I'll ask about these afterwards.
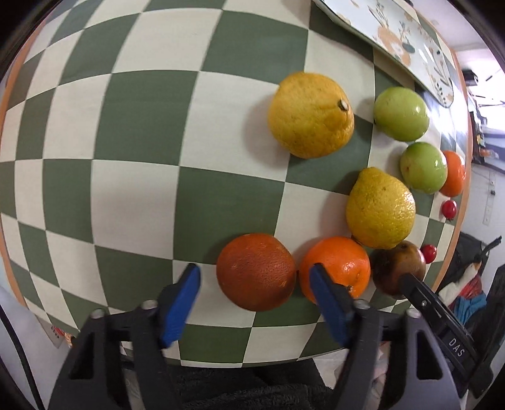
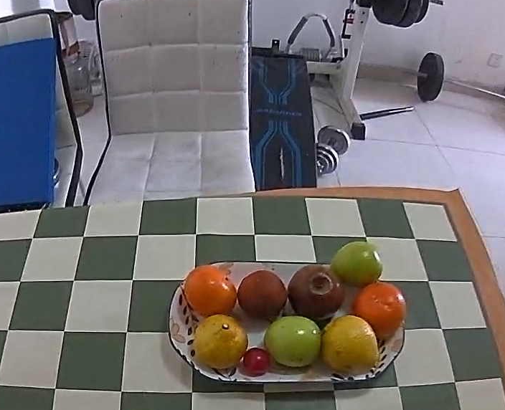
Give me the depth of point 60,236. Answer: 22.9 in.
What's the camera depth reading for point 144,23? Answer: 41.4 in.
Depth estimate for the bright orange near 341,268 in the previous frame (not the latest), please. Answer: 4.8 in.
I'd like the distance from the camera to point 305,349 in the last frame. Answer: 17.2 in.
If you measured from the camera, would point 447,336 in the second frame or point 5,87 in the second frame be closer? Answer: Point 447,336 in the second frame.
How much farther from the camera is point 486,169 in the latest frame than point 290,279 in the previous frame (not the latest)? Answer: 73.8 in.
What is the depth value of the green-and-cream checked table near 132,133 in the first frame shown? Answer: 4.1 in.
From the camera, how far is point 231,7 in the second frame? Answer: 41.2 in.
